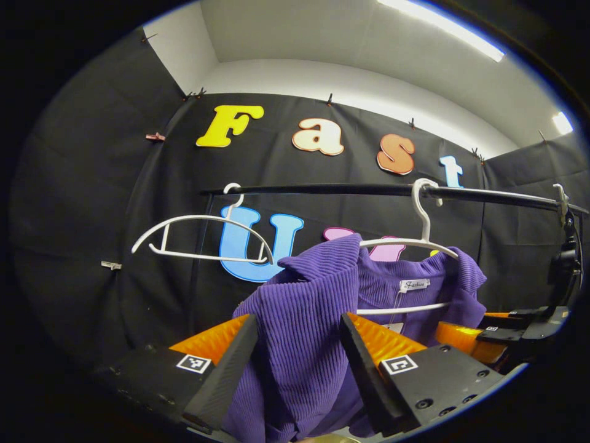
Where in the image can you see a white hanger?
[408,241]

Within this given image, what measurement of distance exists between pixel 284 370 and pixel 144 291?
92.9 centimetres

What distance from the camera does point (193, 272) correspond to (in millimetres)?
467

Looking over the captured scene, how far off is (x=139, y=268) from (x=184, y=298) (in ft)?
0.961

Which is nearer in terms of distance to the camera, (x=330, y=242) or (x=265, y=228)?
(x=330, y=242)

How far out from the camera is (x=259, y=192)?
374 mm

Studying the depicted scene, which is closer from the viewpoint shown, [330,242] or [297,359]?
[297,359]

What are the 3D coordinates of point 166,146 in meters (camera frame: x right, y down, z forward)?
(-0.669, -0.442, 0.795)

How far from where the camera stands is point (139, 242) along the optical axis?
0.261m

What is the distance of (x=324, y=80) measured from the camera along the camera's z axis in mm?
1037

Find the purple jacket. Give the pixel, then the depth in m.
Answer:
[307,326], 0.142 m

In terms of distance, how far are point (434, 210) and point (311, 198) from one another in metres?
0.554

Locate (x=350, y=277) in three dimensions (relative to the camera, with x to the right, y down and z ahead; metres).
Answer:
(0.048, 0.056, 0.159)

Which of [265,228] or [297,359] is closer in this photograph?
[297,359]

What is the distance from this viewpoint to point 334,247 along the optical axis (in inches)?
7.05

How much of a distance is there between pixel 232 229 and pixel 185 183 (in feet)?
1.088

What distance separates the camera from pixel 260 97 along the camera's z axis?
0.851 m

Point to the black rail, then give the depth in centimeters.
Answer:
(338, 190), 28.1 centimeters

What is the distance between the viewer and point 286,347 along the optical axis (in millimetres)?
135

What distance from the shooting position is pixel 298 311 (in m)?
0.144
